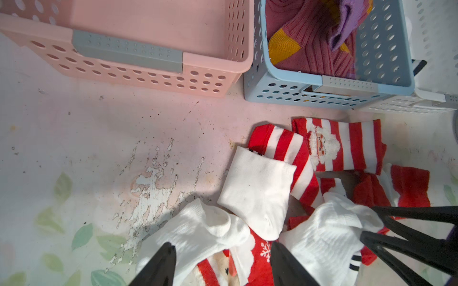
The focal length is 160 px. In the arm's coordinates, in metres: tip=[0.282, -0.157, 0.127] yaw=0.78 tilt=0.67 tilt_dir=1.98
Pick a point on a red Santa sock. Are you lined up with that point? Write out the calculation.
Red Santa sock: at (258, 255)
Spot straight below the gripper: (202, 212)
Error right in the picture ≈ 0.067 m
Error up in the picture ≈ -0.051 m
Picture right, in the arm's axes = (cos(yaw), sin(yaw)) = (cos(0.78), sin(0.78)) = (0.711, 0.703)
Picture up, in the arm's axes = (-sin(yaw), cos(yaw)) = (-0.703, 0.711)
Move = error right × picture right + error up × picture up = 0.067 × (0.711, 0.703) + (-0.051) × (-0.703, 0.711) = (0.083, 0.011) m
New position = tip + move = (0.282, -0.157) + (0.083, 0.011) = (0.365, -0.146) m
Distance to move = √(0.083² + 0.011²) = 0.084 m
Lined up (within 0.02 m)? 0.084 ≥ 0.02, so no
